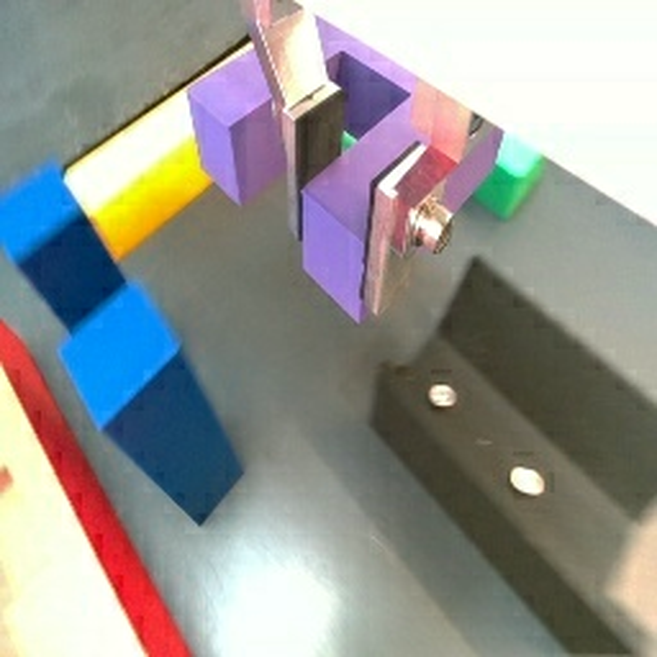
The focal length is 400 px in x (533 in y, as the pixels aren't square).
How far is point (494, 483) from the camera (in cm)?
15.9
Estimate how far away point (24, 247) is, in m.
0.151
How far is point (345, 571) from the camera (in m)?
0.194
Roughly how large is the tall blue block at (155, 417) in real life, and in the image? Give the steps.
Real span: about 10.1 cm
Edges: (98, 311), (208, 515)
Span in pixels = sqrt((208 - 98)^2 + (515 - 311)^2) = 232 px
